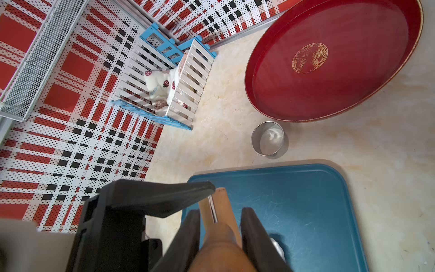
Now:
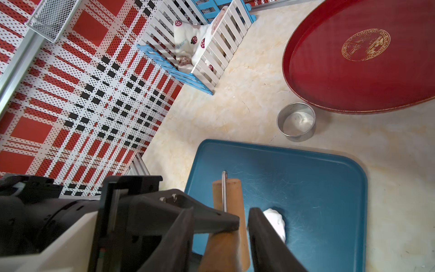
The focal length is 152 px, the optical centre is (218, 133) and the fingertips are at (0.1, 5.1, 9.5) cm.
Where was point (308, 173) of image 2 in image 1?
[292, 188]
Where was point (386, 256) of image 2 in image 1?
[388, 260]
